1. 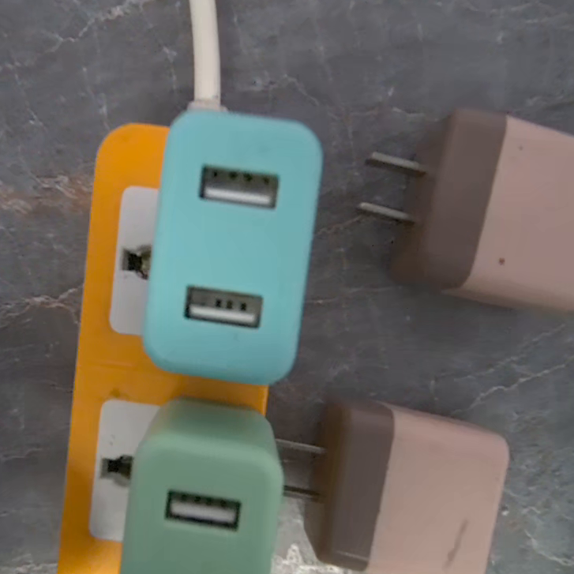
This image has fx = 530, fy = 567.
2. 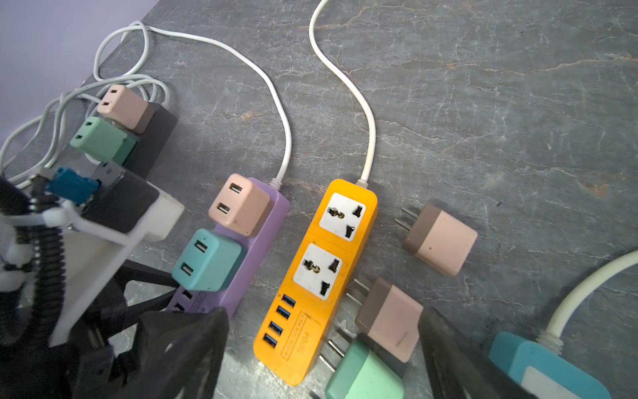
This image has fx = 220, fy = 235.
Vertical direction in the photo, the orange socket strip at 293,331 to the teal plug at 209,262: up.
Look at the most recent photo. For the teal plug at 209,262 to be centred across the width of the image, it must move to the right.
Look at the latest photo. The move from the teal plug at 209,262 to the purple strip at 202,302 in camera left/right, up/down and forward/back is 2cm to the left, 4cm down and 3cm forward.
